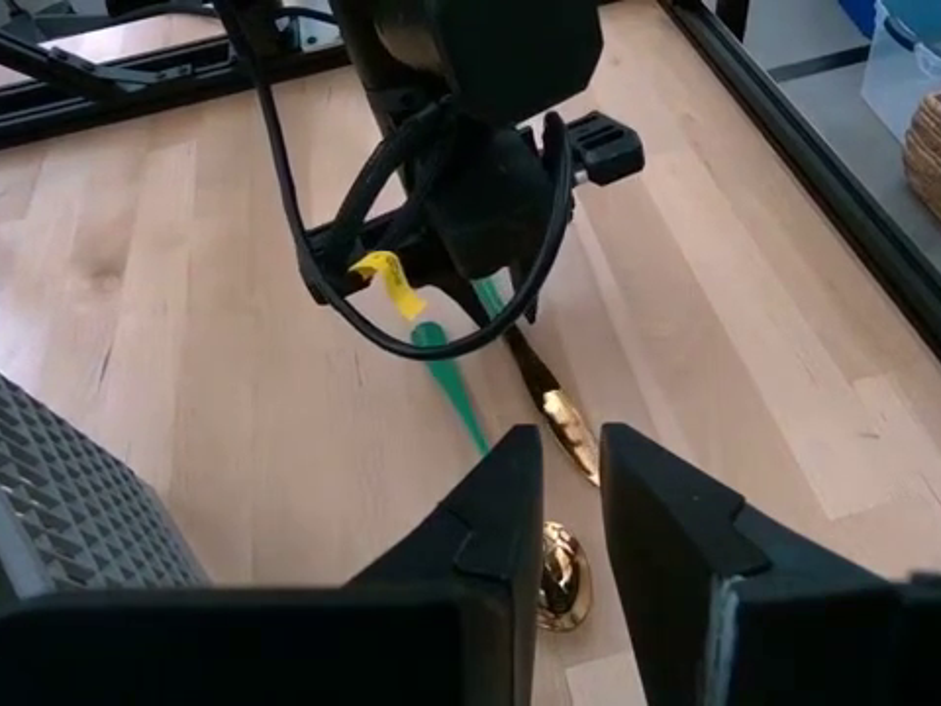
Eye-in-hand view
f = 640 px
Question: After applying np.flipud to the image, which would appear lower, the yellow tag near (383, 263) or the teal handle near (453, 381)?
Answer: the yellow tag

Question: If the photo were rotated 90 degrees clockwise, which would be further right: the yellow tag near (383, 263) or the teal handle?
Answer: the yellow tag

